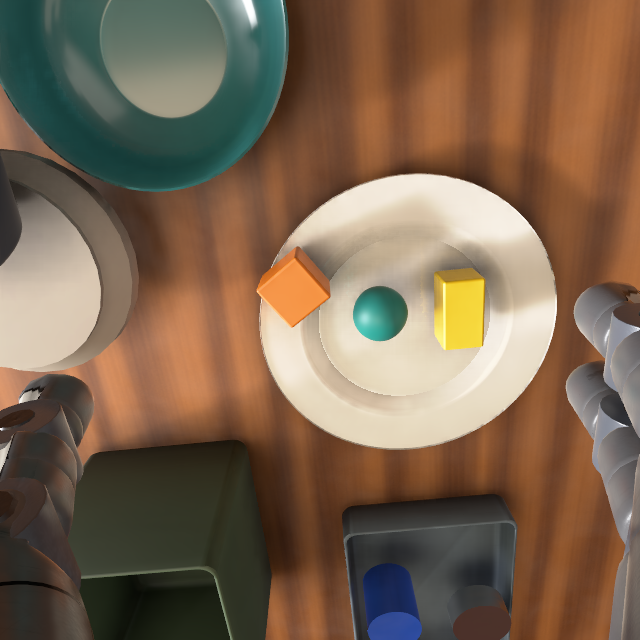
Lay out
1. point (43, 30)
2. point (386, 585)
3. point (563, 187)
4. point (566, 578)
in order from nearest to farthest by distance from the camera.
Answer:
1. point (43, 30)
2. point (563, 187)
3. point (386, 585)
4. point (566, 578)

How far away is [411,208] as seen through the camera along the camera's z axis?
31.4cm

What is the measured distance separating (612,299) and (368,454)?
0.33m

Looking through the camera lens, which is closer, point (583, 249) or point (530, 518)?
point (583, 249)

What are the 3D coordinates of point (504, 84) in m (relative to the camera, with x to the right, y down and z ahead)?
(0.120, -0.154, 0.300)

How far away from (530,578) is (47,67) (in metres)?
0.59

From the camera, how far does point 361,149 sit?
1.032ft

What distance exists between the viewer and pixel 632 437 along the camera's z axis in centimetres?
9.6

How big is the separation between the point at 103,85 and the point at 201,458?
278 millimetres

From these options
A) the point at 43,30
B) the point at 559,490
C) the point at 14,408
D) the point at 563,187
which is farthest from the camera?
the point at 559,490

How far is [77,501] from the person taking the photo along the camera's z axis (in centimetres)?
34.4

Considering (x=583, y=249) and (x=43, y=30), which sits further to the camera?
(x=583, y=249)

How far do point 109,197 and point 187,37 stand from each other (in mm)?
118

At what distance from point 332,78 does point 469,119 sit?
9.5cm

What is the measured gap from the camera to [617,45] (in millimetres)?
293

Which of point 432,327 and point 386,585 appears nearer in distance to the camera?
point 432,327

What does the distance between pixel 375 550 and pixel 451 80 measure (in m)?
0.41

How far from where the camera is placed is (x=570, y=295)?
0.35 metres

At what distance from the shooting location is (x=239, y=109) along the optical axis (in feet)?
0.95

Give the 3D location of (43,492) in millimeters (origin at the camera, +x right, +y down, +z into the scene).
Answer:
(-47, 30, 79)

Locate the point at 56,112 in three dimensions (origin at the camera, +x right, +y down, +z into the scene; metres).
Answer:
(-0.156, -0.123, 0.273)

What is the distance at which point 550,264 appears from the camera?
0.33 metres

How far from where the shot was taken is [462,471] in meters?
0.42
